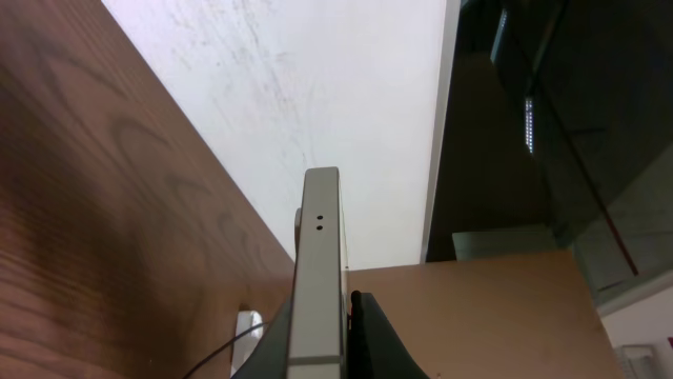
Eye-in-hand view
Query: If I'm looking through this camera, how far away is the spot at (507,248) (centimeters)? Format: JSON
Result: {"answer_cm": 101.1}
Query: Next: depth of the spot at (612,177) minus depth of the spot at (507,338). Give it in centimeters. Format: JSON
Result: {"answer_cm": 115.7}
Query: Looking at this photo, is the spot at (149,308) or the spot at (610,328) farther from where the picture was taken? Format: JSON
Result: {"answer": "spot at (610,328)"}
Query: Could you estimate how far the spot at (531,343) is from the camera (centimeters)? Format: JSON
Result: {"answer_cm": 79.9}
